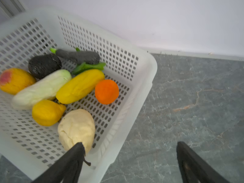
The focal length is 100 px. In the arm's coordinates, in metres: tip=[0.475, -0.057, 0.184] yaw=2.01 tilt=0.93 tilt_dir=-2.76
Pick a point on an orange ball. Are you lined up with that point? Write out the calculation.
Orange ball: pixel (106, 92)
Going straight down, the gripper lands at: (122, 147)
Offset right in the picture ≈ -0.040 m
Offset up in the picture ≈ 0.110 m
Picture right, in the arm's axes = (cos(yaw), sin(yaw)) = (cos(2.01), sin(2.01)) = (-0.425, 0.905)
Picture up, in the arm's axes = (-sin(yaw), cos(yaw)) = (-0.905, -0.425)
Move = offset right · picture right + offset up · picture up = -0.040 · (-0.425, 0.905) + 0.110 · (-0.905, -0.425) = (-0.083, -0.083) m
New position = tip + move = (0.475, -0.057) + (-0.083, -0.083) = (0.392, -0.140) m
Length of the move = √((-0.083)² + (-0.083)²) = 0.117 m
Lined up (within 0.02 m)? 0.117 ≥ 0.02, so no
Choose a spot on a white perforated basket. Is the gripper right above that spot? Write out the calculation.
White perforated basket: pixel (151, 71)
Going straight down, the gripper lands at: (122, 147)
Offset right in the picture ≈ 0.055 m
Offset up in the picture ≈ 0.130 m
Picture right, in the arm's axes = (cos(yaw), sin(yaw)) = (cos(2.01), sin(2.01)) = (-0.425, 0.905)
Picture up, in the arm's axes = (-sin(yaw), cos(yaw)) = (-0.905, -0.425)
Move = offset right · picture right + offset up · picture up = 0.055 · (-0.425, 0.905) + 0.130 · (-0.905, -0.425) = (-0.141, -0.005) m
New position = tip + move = (0.475, -0.057) + (-0.141, -0.005) = (0.334, -0.062) m
Length of the move = √((-0.141)² + (-0.005)²) = 0.141 m
Lined up (within 0.02 m)? 0.141 ≥ 0.02, so no
